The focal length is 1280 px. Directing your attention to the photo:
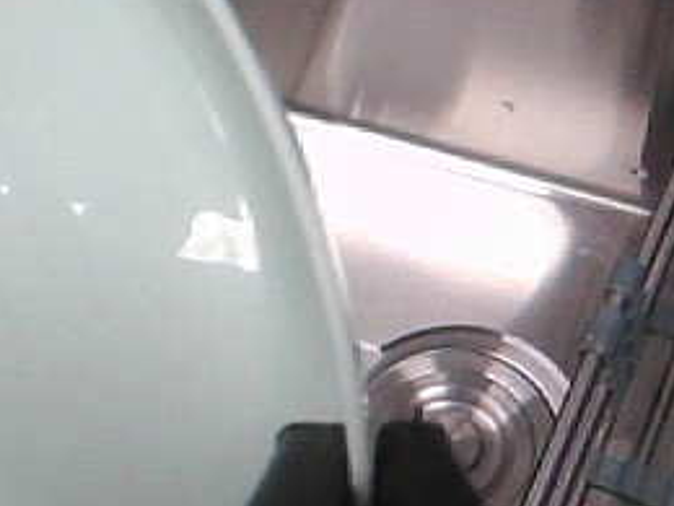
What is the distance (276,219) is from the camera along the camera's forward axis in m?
0.14

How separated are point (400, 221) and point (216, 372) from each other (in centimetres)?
55.6

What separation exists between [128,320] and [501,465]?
0.48 m

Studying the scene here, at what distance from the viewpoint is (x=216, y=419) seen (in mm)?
148

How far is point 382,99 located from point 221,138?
565 millimetres

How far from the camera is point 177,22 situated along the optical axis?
14.2cm

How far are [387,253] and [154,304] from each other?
0.54 meters

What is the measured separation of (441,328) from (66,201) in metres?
0.52

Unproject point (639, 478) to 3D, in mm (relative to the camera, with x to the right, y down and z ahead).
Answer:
(105, 78, 446)

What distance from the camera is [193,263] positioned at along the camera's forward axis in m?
0.15

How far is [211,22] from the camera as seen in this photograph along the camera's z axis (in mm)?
135

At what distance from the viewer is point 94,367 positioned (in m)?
0.15

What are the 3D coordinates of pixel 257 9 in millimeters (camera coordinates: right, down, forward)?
(-43, -133, 694)

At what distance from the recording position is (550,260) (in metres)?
0.67

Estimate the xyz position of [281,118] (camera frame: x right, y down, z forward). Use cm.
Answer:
(-0.6, -1.5, 13.7)

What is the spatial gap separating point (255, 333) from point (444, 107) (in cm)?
54.9

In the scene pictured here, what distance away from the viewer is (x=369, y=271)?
68.9cm

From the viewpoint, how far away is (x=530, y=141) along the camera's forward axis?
671 mm
